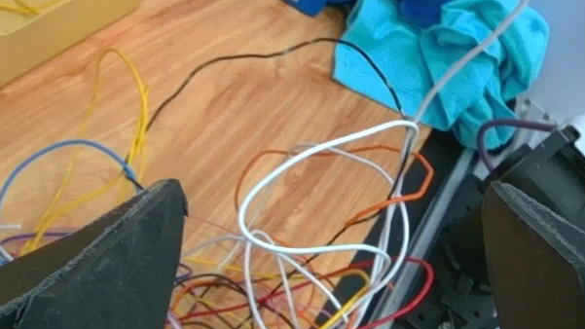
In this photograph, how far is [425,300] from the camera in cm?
48.5

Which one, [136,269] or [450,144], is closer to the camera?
[136,269]

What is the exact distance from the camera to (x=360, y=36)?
2.102ft

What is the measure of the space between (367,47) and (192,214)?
0.949 ft

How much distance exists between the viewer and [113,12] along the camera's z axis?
1.645ft

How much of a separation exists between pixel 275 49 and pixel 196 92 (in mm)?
115

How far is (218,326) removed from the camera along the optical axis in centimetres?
40.8

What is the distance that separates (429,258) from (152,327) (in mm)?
408

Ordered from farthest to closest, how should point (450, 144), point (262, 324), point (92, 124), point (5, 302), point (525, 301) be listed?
point (450, 144)
point (92, 124)
point (262, 324)
point (525, 301)
point (5, 302)

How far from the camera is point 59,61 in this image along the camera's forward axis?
47.6 centimetres

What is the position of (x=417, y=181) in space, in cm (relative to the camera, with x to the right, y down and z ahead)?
(11.7, 1.5, 58.4)

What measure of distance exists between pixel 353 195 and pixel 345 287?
0.292 feet

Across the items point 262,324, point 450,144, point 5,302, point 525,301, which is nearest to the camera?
point 5,302

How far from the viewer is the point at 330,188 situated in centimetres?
52.4

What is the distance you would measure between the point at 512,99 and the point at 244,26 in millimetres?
312

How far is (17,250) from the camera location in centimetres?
38.0

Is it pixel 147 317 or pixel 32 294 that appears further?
pixel 147 317

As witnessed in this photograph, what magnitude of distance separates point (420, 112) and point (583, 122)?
0.21 metres

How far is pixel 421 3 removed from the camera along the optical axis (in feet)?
2.09

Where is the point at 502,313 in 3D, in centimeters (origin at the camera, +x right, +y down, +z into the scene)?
(4.5, 3.2, 13.3)

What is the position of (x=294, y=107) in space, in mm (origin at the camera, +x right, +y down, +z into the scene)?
(3, -51, 564)

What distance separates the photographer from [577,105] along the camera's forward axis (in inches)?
28.66

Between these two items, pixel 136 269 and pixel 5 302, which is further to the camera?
pixel 136 269
